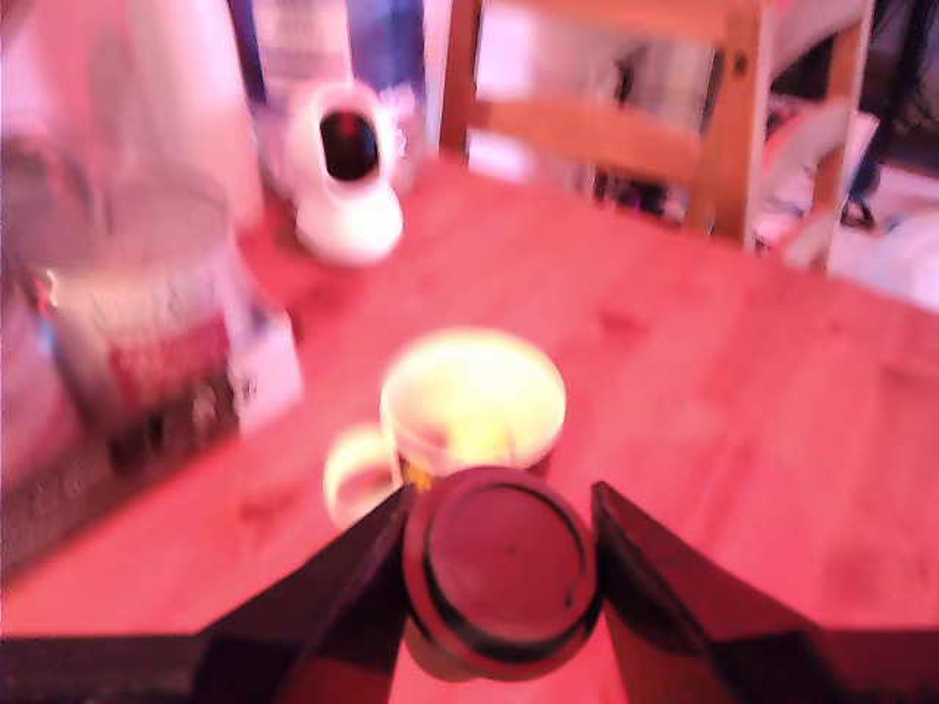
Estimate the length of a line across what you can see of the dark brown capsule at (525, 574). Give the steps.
Actual span ~ 3.0 cm
Edges: (404, 574), (596, 574)
Apparent span = 596 - 404 = 192 px
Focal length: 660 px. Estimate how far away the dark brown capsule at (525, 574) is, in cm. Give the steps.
Depth = focal length * actual span / apparent span = 660 * 3.0 / 192 = 10.3 cm
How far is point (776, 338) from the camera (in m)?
0.461
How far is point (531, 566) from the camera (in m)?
0.103
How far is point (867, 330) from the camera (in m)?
0.469
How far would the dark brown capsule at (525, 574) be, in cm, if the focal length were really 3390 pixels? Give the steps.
Depth = focal length * actual span / apparent span = 3390 * 3.0 / 192 = 53.0 cm
